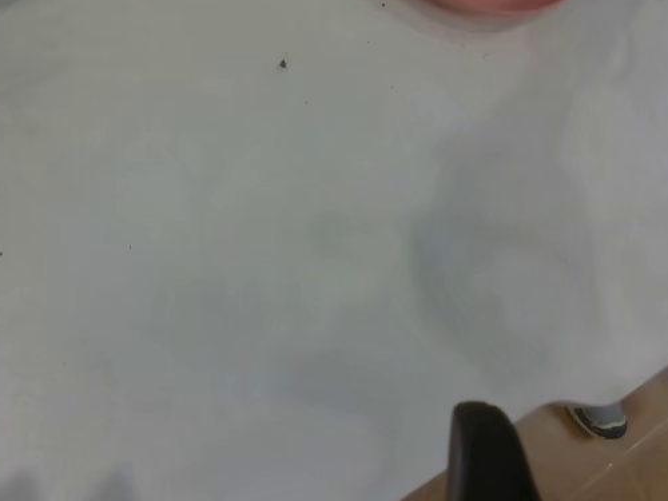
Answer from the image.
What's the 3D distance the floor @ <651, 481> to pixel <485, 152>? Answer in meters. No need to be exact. 1.15 meters
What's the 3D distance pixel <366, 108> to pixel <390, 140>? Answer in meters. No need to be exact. 0.02 meters
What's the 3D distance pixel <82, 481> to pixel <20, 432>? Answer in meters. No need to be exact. 0.03 meters
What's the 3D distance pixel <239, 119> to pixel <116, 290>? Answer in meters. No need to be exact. 0.12 meters
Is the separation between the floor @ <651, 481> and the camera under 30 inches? nope
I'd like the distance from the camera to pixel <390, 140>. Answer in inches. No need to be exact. 19 inches
